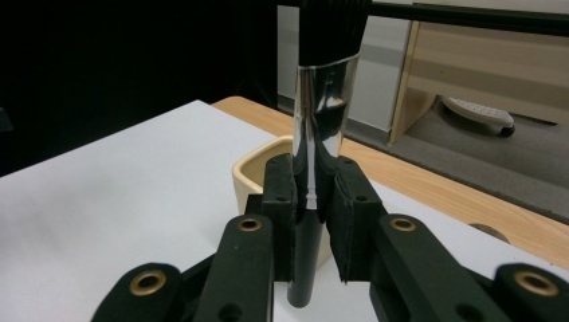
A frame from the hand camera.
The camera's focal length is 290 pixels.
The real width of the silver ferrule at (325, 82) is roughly 11 mm.
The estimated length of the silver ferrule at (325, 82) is 37 mm.
